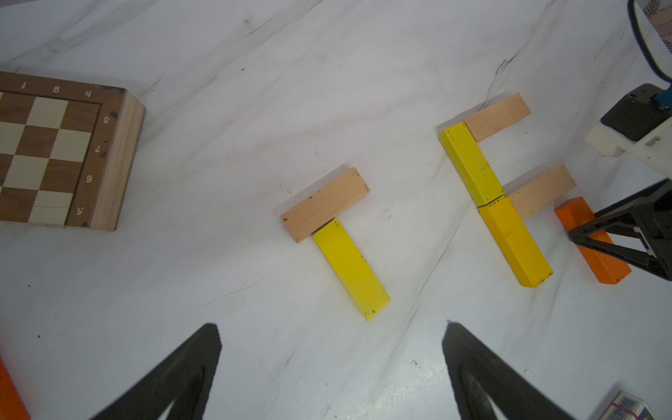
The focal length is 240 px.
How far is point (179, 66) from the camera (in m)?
0.258
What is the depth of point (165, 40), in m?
0.263
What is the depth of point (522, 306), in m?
0.249
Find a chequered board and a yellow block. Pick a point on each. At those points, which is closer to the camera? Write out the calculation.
Chequered board: pixel (54, 152), depth ≈ 19.6 cm
Yellow block: pixel (351, 268), depth ≈ 22.2 cm
Comparison: 19.6 < 22.2
Closer: chequered board
